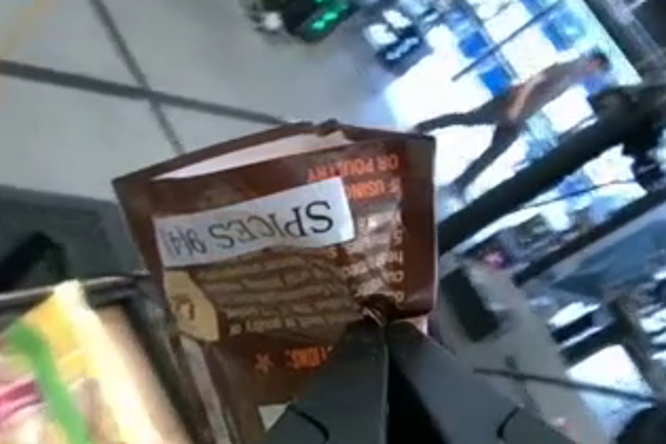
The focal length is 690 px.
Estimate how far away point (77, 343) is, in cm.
44.3
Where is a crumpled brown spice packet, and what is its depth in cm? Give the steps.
Position in the image: (294, 250)
Opposite edges: (169, 319), (432, 209)
Size in pixels = sqrt((432 - 169)^2 + (319 - 209)^2) = 285 px
Real size: about 4.9 cm
Distance from the camera = focal length * real size / size in pixels = 690 * 4.9 / 285 = 11.9 cm
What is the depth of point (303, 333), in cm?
11.4
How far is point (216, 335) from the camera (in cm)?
11.9
